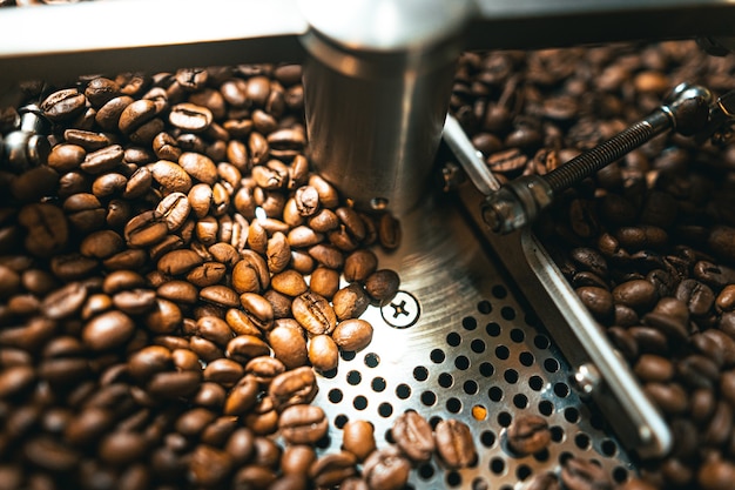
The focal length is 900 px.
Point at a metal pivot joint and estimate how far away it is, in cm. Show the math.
Location: (591, 161)
Opposite edges: (485, 222), (710, 95)
Size in pixels = sqrt((710 - 485)**2 + (222 - 95)**2) = 258 px
True size ~ 5.9 cm
Distance = focal length * true size / size in pixels = 900 * 5.9 / 258 = 20.6 cm
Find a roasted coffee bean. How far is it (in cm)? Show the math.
Location: (413, 436)
Opposite edges: (402, 414), (426, 460)
Size in pixels = sqrt((426 - 402)**2 + (460 - 414)**2) = 52 px
True size ~ 1.1 cm
Distance = focal length * true size / size in pixels = 900 * 1.1 / 52 = 19.0 cm
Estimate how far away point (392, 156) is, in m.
0.206
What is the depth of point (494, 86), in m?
0.256
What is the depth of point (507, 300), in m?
0.220
